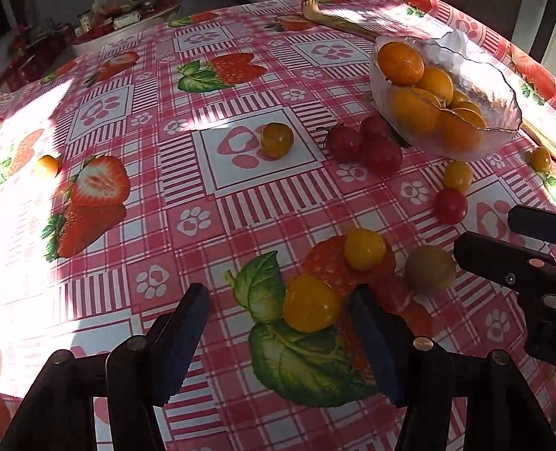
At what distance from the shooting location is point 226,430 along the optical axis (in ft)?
0.310

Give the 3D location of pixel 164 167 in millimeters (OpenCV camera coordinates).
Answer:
(-76, -38, 174)

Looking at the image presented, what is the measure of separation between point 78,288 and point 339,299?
13.9cm

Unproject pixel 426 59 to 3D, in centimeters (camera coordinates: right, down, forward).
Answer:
(13.0, -14.4, 19.0)

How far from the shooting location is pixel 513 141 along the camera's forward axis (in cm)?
18.5

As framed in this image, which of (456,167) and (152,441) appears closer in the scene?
(152,441)

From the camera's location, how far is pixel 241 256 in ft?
0.454

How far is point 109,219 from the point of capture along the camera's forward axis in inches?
6.02

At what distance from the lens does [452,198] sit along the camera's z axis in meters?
0.131

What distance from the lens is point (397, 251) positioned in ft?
0.446

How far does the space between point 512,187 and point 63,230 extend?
32.2 cm

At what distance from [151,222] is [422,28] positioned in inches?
17.95

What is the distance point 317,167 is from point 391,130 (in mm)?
58

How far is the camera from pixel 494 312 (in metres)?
0.113

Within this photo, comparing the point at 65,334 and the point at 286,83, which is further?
the point at 286,83

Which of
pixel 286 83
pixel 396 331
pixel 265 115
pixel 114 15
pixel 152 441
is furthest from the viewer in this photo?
pixel 114 15

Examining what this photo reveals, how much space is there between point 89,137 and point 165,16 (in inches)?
61.91

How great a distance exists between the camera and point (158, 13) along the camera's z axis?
113.6 centimetres

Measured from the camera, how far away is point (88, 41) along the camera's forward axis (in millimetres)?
1045

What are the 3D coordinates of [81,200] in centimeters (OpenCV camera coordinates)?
(-13.7, -1.6, 16.1)

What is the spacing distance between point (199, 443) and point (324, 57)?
324mm

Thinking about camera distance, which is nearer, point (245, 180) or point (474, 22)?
point (245, 180)

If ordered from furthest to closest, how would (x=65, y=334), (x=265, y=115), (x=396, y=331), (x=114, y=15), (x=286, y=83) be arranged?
(x=114, y=15)
(x=286, y=83)
(x=265, y=115)
(x=65, y=334)
(x=396, y=331)
